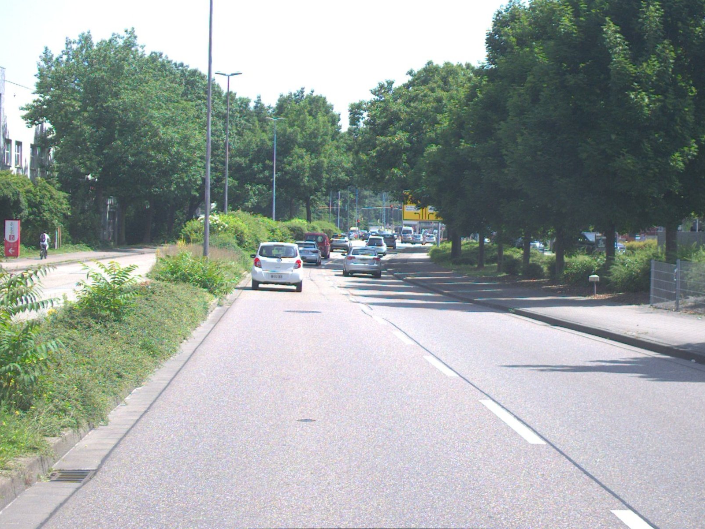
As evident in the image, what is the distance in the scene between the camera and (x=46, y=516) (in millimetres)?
8491

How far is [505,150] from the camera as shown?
46627 mm

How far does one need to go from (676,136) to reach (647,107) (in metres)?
1.17

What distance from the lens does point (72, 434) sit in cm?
1090

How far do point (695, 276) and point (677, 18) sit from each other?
20.7 feet

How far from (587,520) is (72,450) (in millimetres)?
3835

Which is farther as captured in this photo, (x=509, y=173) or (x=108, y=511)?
(x=509, y=173)

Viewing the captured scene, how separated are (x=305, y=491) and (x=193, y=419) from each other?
381 centimetres

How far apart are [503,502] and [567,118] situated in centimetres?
3087

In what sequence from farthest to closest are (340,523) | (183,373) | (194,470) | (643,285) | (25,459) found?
(643,285)
(183,373)
(194,470)
(25,459)
(340,523)

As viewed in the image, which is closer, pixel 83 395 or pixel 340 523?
pixel 340 523

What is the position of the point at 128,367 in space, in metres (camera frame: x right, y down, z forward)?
(-2.22, 1.02, 14.96)

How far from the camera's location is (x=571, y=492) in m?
9.44

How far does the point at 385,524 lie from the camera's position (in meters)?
8.25

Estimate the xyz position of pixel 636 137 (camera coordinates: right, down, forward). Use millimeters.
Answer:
(7027, -3130, 37363)

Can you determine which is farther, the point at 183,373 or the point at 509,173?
the point at 509,173

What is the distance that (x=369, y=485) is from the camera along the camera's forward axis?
9.66 m

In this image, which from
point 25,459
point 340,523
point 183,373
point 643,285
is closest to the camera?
point 340,523

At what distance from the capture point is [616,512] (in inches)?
345

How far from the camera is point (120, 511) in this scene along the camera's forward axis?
8623 mm

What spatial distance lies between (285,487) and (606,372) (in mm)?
9679

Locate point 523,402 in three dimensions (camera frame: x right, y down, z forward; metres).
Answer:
(1.67, 1.34, 14.76)

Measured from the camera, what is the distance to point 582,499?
29.9 feet
